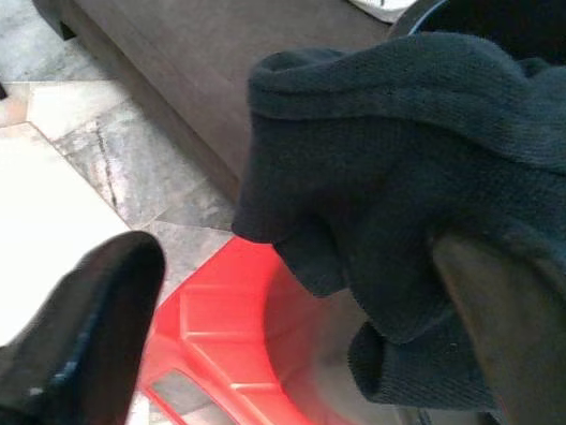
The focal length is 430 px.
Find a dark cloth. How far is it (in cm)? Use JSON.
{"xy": [395, 144], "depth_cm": 10.5}
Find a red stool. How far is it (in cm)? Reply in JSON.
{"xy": [209, 375], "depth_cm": 40.3}
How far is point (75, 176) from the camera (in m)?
0.932
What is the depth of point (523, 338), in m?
0.073
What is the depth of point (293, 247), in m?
0.155
